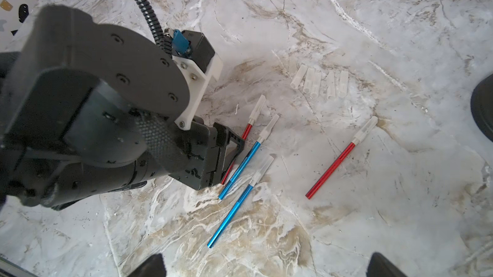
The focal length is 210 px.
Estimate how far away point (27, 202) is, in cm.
13.3
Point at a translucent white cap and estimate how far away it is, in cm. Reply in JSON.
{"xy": [371, 123], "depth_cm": 28.9}
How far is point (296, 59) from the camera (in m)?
0.35
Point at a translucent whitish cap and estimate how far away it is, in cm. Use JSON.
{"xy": [269, 158], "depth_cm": 30.6}
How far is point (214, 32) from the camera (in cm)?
40.1
